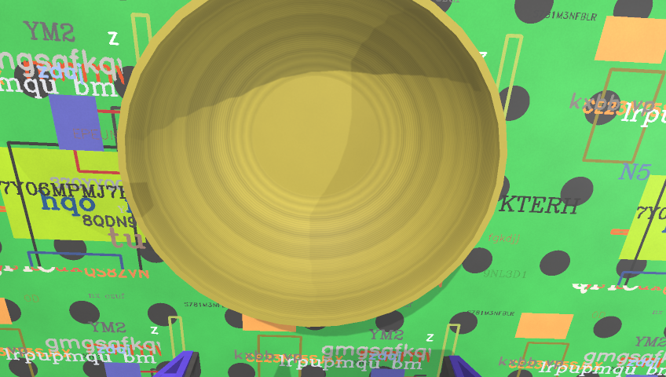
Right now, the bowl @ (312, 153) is 119 mm from the gripper tips.
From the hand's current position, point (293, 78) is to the left.
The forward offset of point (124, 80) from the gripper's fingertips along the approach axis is 118 mm.
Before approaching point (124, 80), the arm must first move 98 mm to the left and 65 mm up.
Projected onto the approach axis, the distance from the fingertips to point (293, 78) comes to 115 mm.
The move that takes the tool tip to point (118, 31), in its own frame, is 96 mm to the left, 88 mm up and 118 mm forward.
